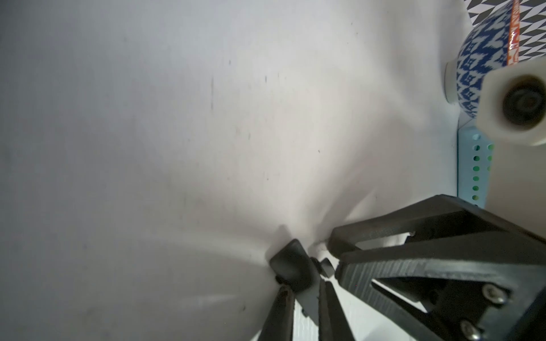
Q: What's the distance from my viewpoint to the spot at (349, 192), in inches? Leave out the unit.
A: 5.0
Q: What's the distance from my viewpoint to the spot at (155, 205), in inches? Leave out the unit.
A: 2.5
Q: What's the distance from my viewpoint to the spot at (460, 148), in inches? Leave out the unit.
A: 11.5
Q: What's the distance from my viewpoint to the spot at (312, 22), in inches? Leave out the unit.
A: 3.9
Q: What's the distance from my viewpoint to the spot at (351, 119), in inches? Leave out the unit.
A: 4.9
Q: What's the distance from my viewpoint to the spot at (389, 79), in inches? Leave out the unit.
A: 6.1
